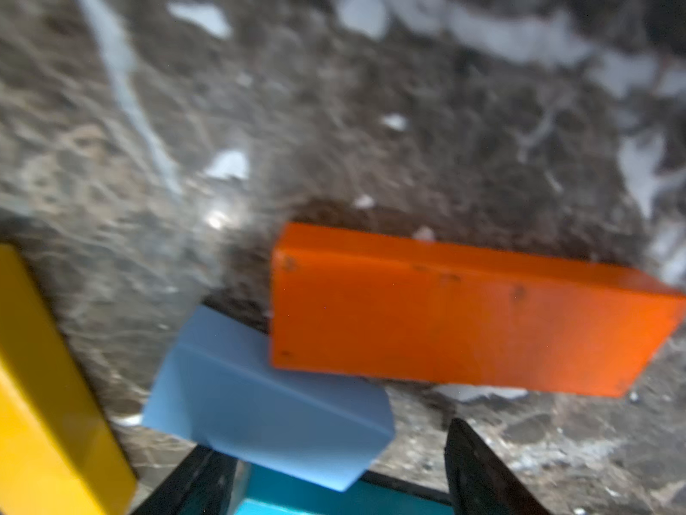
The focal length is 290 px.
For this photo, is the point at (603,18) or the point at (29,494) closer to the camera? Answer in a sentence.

Of the point at (29,494) and the point at (603,18), the one nearer the lens is the point at (603,18).

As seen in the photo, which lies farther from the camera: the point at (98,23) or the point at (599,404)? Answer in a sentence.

Of the point at (98,23) and the point at (599,404), the one with the larger depth is the point at (599,404).

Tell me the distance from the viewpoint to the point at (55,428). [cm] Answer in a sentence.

Along the camera's viewing axis, the point at (55,428) is 7.2 cm out.

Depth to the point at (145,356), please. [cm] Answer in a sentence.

The scene depth at the point at (145,356) is 7.8 cm.

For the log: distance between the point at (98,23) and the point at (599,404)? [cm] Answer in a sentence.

distance from the point at (98,23) to the point at (599,404) is roughly 15.7 cm

